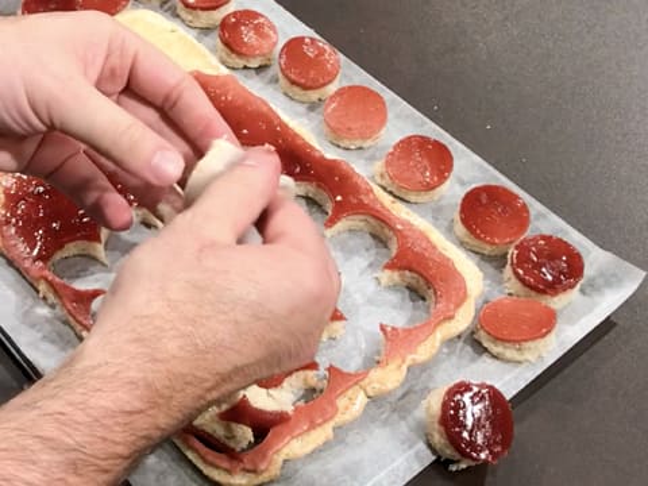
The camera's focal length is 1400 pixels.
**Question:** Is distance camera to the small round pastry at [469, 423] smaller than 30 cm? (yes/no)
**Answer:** no

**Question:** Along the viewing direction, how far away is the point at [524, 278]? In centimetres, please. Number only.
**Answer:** 67.0

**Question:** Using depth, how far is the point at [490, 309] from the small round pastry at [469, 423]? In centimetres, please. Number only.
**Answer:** 6.8

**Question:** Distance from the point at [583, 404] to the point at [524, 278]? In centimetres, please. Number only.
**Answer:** 6.6

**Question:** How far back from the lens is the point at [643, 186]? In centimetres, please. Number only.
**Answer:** 73.8

